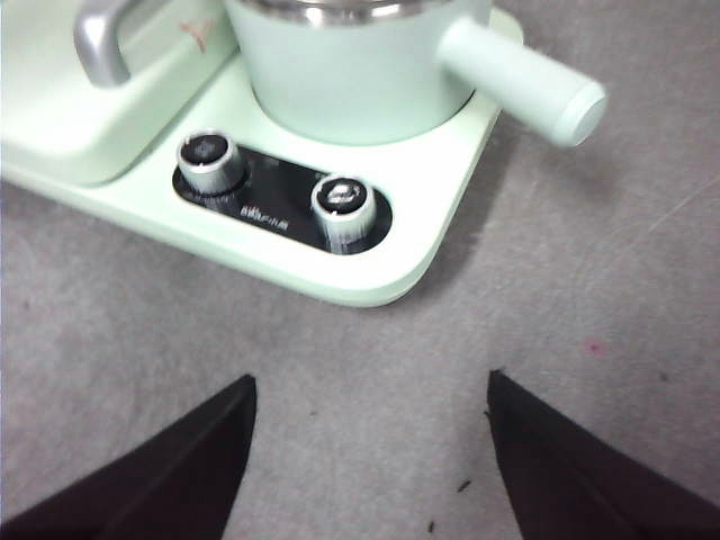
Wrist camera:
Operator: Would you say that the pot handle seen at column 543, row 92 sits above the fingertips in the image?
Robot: yes
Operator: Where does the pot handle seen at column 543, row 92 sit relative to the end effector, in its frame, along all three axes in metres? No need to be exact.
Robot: 0.08 m right, 0.06 m up, 0.14 m forward
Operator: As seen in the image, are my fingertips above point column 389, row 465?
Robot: yes
